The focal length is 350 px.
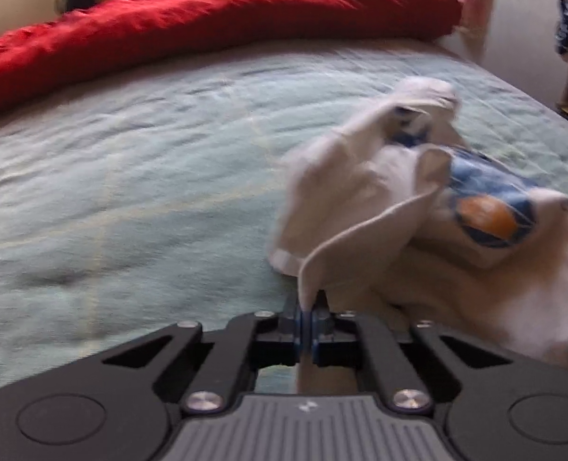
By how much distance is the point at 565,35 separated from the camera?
781 millimetres

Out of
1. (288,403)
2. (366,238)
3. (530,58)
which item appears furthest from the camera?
(530,58)

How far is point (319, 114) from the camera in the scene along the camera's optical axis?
409 millimetres

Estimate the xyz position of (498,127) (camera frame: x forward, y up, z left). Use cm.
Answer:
(42.9, 15.0, -31.3)

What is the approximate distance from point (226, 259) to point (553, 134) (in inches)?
21.41

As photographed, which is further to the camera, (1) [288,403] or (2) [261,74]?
(2) [261,74]

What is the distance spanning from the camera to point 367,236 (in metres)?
0.126

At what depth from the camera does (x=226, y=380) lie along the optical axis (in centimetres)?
6.8

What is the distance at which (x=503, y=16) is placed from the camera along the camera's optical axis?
4.561ft

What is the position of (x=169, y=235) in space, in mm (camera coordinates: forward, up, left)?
(262, -5, 89)

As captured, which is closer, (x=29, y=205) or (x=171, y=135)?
(x=29, y=205)

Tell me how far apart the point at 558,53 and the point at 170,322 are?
1.413 metres

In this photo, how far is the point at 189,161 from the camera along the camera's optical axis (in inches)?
13.23

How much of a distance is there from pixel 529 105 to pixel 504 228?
58.4 centimetres

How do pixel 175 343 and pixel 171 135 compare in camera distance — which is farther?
pixel 171 135

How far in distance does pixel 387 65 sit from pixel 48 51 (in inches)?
25.87

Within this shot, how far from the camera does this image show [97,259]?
24.4 centimetres

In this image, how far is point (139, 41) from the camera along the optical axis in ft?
1.806

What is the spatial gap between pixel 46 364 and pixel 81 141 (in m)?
0.302

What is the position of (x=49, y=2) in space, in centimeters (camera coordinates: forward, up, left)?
(150.8, 141.7, 154.1)

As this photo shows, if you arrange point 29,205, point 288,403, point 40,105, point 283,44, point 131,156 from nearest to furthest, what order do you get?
point 288,403 < point 29,205 < point 131,156 < point 40,105 < point 283,44

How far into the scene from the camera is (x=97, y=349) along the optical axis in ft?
0.624

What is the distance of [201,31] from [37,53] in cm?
34.0
